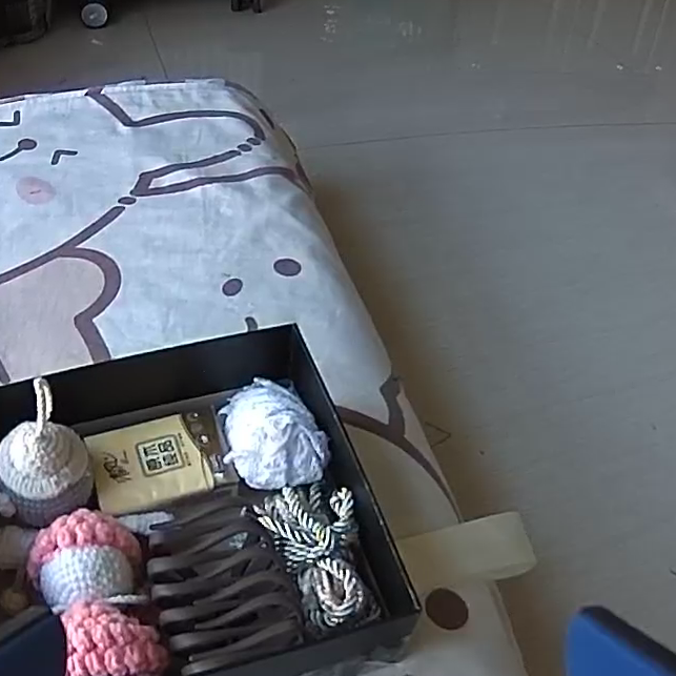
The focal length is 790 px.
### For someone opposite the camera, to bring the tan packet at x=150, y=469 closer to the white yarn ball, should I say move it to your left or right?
left

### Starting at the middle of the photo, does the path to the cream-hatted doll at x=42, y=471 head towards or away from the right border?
away from

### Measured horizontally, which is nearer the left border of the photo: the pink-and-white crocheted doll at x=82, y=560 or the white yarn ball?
the pink-and-white crocheted doll

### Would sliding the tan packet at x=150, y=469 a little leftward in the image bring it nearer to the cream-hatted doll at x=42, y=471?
yes

